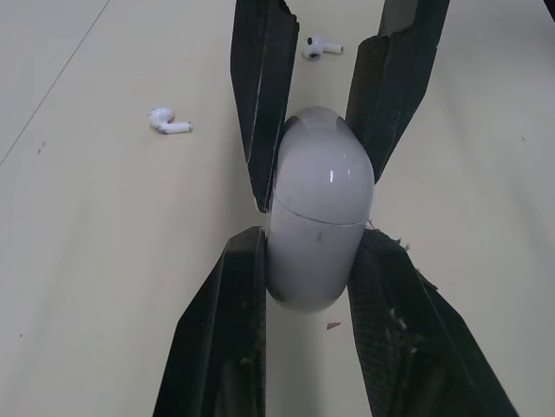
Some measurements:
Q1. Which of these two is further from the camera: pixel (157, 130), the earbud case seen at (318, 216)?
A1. Pixel (157, 130)

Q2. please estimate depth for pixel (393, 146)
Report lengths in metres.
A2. 0.089 metres

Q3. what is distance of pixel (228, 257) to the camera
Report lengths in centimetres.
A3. 7.3 centimetres

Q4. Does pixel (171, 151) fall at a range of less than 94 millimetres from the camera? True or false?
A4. False

